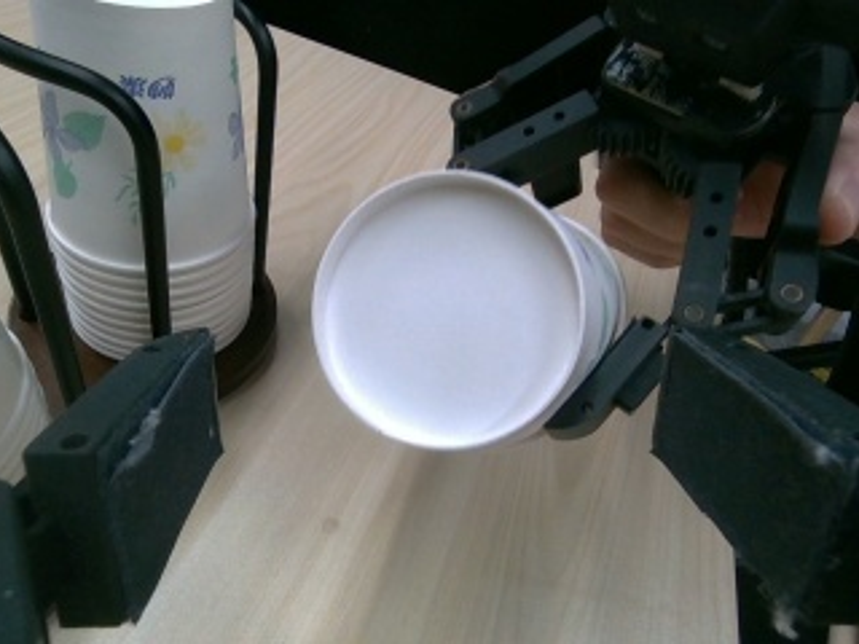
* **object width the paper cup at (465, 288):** 5.3 cm
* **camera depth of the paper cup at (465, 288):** 10.9 cm
